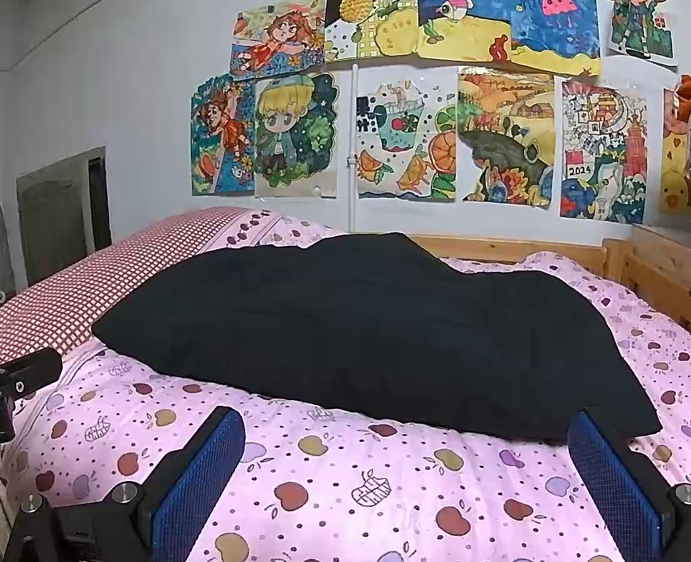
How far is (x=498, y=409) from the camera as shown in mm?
241

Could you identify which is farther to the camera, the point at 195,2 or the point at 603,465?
the point at 195,2

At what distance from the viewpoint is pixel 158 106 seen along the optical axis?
112.4 centimetres

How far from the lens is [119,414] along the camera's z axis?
0.795 ft

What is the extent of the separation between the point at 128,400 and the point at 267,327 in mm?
131

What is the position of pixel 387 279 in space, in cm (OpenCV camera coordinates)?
(3.9, -0.1, 35.4)

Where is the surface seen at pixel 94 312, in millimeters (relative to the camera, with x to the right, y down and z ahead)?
(-337, 36, 434)

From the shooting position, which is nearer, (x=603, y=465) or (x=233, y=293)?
(x=603, y=465)

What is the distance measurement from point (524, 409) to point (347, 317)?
14.6 cm

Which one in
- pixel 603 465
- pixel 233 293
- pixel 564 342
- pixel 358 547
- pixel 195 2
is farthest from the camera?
pixel 195 2

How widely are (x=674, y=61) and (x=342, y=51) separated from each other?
93.8cm

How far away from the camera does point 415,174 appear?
3.149 ft

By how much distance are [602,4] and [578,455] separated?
3.822 ft

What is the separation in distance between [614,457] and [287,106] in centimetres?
109.9

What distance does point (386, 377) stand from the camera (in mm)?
263

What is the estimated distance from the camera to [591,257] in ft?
2.682

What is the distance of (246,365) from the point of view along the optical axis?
0.298 m

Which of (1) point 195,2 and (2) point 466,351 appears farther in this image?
(1) point 195,2

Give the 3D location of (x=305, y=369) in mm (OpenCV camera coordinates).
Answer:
(-31, 65, 282)

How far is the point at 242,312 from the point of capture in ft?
1.041

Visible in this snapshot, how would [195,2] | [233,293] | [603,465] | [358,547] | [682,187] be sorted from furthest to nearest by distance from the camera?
1. [195,2]
2. [682,187]
3. [233,293]
4. [358,547]
5. [603,465]

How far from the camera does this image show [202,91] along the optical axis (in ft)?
3.479

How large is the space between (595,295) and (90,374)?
66.4 cm
